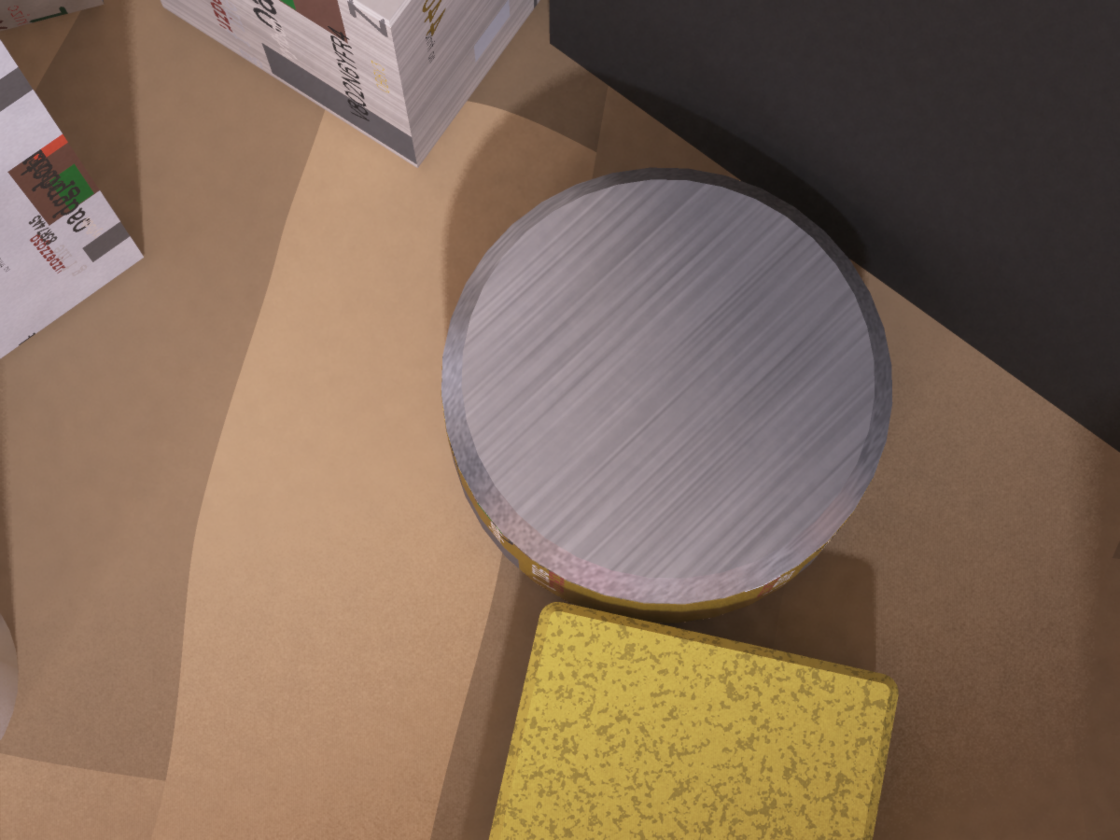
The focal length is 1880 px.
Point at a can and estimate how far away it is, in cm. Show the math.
Pixel: (665, 393)
Opposite edges: (616, 613), (714, 174)
Span in the image = sqrt((714 - 616)**2 + (613 - 174)**2) = 450 px
Physical span ~ 8.6 cm
Depth = focal length * physical span / span in the image = 1880 * 8.6 / 450 = 35.9 cm
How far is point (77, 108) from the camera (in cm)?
39.9
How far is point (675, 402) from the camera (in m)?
0.35
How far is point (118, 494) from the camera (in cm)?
37.9
